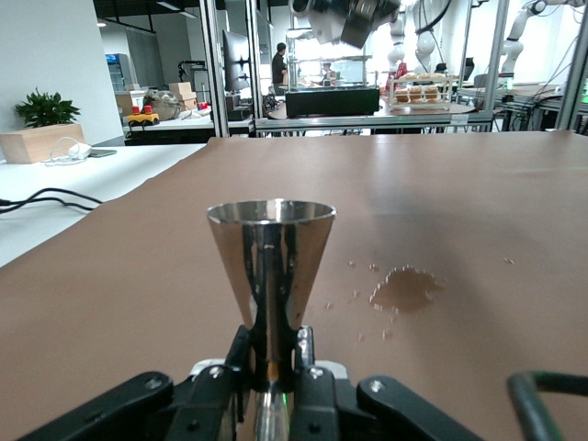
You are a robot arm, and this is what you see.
What's the camera's distance to the jigger near 272,248? Roughly is fine. -> The range from the camera to the jigger near 272,248 is 11 centimetres.
How much further from the lens than the point at 310,374 is the point at 533,413? Roughly is fine. -> The point at 533,413 sits deeper in the scene than the point at 310,374, by 11 centimetres.
What's the front-to-back distance from the point at 220,311 to the point at 525,157, relative to the camera? Roughly is fine. -> The point at 525,157 sits deeper in the scene than the point at 220,311, by 51 centimetres.
